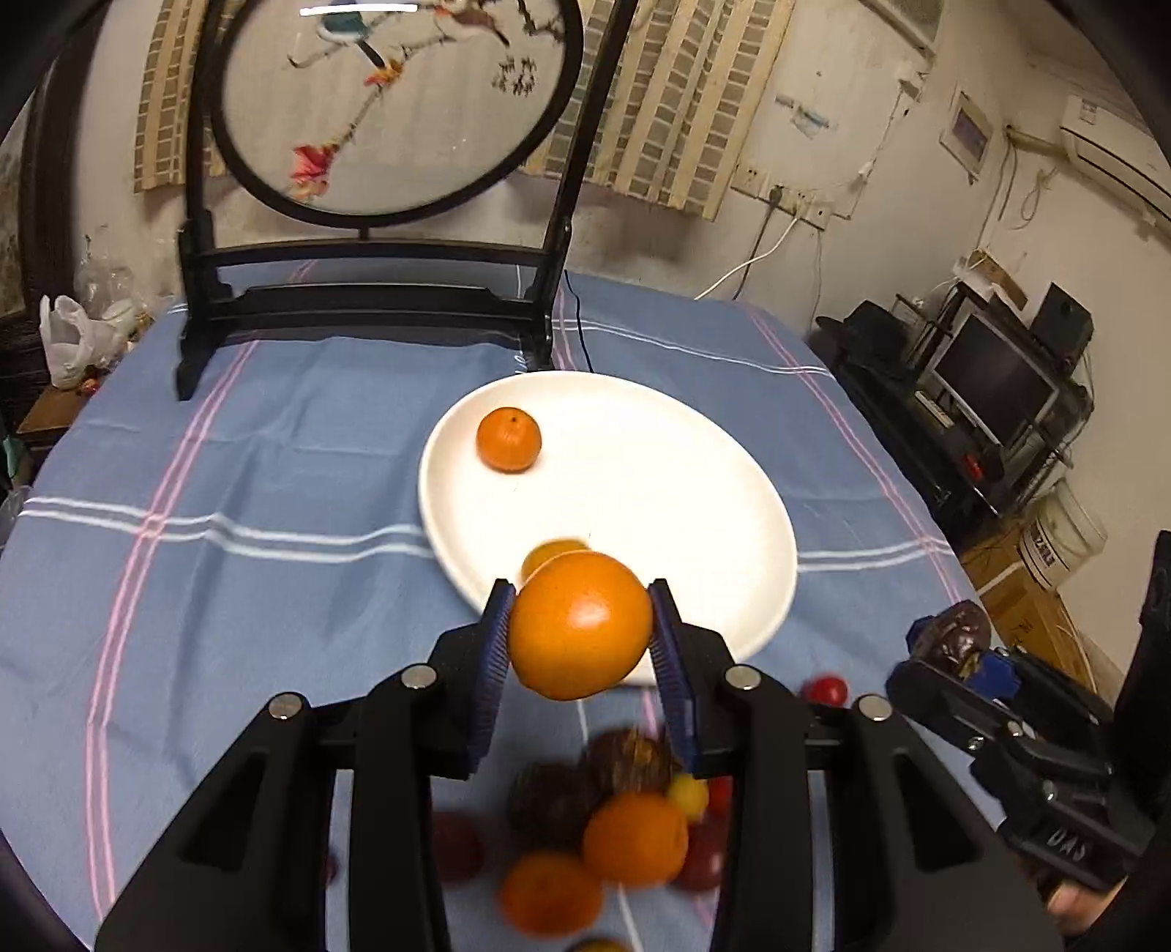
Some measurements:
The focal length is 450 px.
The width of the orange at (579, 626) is 1.3 inches.
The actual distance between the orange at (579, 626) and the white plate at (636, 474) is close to 10.0 inches.
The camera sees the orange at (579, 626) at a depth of 3.8 inches.
